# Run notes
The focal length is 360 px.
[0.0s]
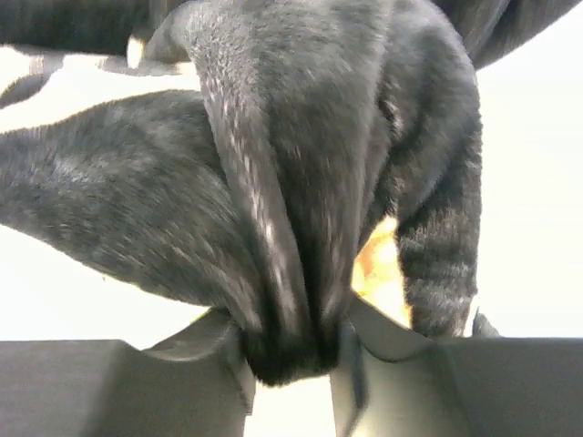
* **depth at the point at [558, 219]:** 0.190 meters
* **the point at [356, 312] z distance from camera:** 0.095 meters
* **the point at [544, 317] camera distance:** 0.200 meters
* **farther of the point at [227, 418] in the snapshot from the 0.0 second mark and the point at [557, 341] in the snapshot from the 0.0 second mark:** the point at [227, 418] in the snapshot from the 0.0 second mark
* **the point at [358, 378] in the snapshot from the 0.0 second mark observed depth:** 0.077 meters
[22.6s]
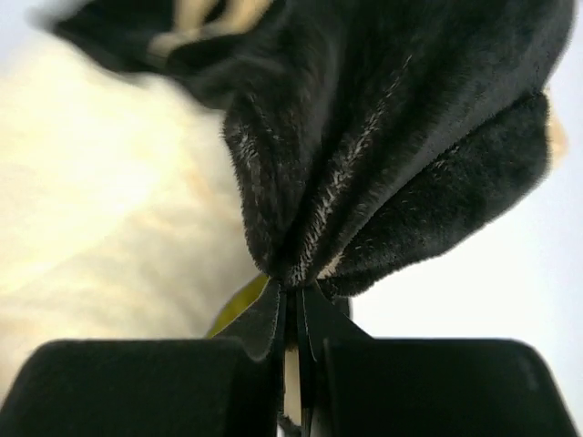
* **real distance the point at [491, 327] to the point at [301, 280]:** 0.294 meters
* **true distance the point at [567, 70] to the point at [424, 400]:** 0.474 meters
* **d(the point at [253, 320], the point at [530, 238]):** 0.352 meters
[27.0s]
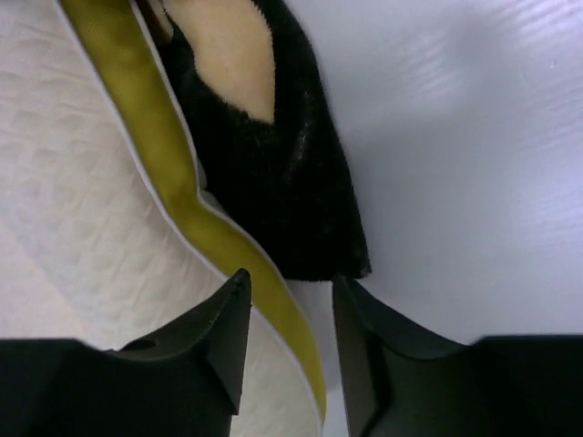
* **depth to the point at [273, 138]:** 0.190 meters
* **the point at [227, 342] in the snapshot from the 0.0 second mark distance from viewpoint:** 0.082 meters
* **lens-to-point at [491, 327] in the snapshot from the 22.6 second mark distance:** 0.336 meters
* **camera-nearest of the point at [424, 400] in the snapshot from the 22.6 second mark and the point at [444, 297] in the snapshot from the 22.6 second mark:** the point at [424, 400] in the snapshot from the 22.6 second mark
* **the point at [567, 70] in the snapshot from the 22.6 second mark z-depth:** 0.374 meters
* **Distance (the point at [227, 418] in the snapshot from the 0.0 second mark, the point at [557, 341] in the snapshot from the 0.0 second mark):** 0.074 meters
